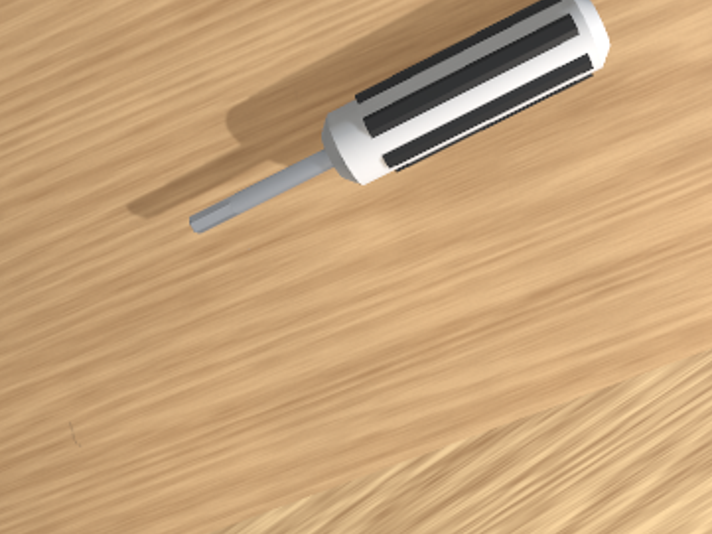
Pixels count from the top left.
The estimated depth of the spot at 488,162 from the camera is 199 mm.
The screwdriver at 444,99 lies at roughly 178 mm from the camera.
From the look of it, the spot at 310,436 is 224 mm from the camera.
From where the picture was taken, the spot at 115,375 is about 222 mm away.
The actual distance between the spot at 675,166 and the screwdriver at 444,99 is close to 56 mm.
The camera sees the spot at 484,162 at a depth of 199 mm.
Given the spot at 81,450 and the spot at 675,166, the farther one from the lens is the spot at 81,450.
